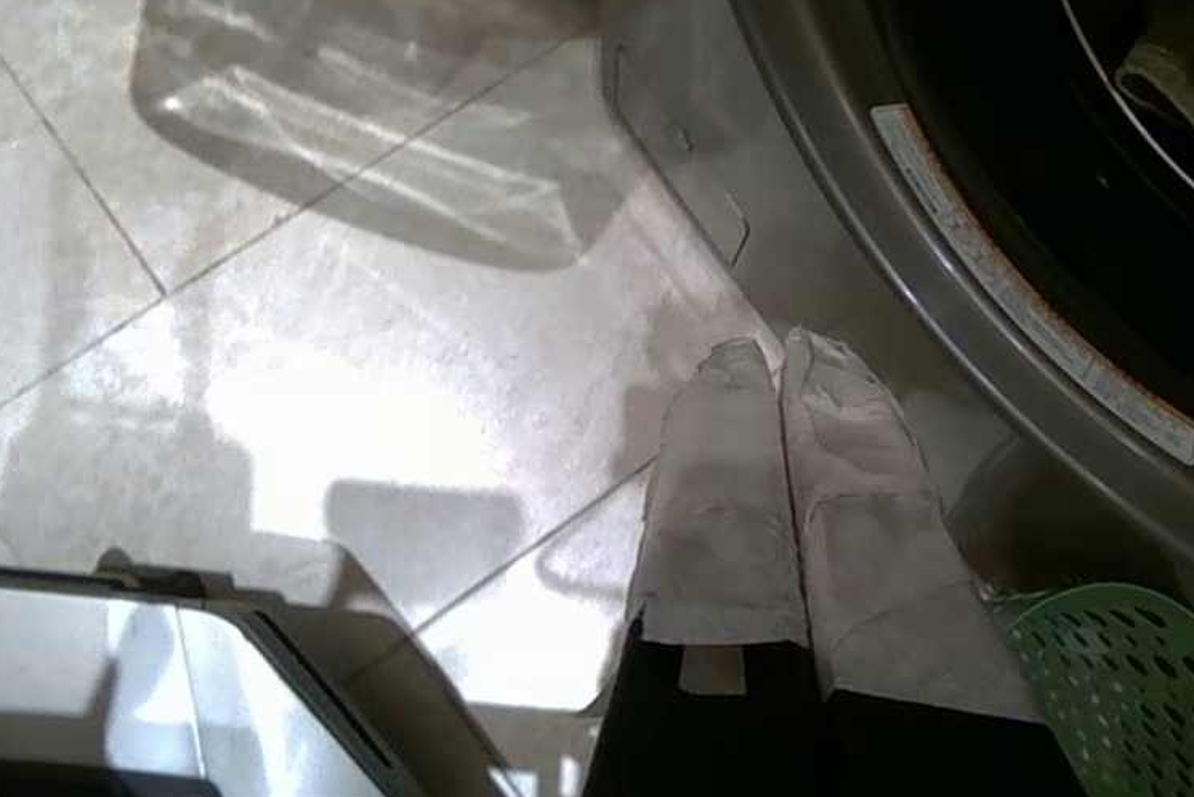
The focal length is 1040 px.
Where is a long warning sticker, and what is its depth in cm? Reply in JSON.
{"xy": [1109, 385], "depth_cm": 52.5}
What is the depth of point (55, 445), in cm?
80.0
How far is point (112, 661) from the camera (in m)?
0.547
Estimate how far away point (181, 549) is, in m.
0.798
